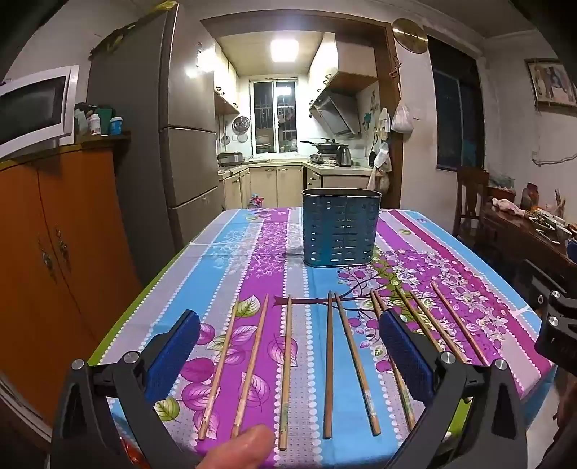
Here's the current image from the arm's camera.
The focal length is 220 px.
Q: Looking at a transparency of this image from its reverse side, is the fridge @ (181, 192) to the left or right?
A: Right.
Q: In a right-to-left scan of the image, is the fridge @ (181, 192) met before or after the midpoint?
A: After.
